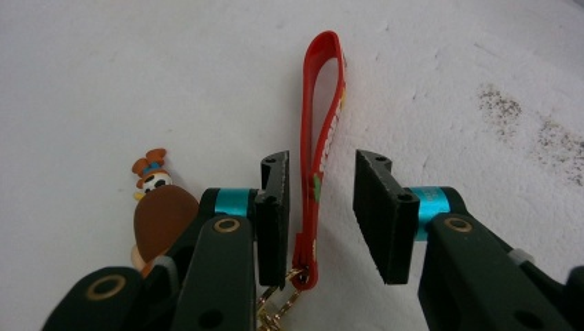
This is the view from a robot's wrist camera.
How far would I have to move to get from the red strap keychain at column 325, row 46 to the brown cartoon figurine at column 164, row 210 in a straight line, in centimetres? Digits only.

10.1

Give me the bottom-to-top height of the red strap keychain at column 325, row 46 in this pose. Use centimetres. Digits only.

2.1

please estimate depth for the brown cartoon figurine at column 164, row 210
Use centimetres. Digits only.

10.5

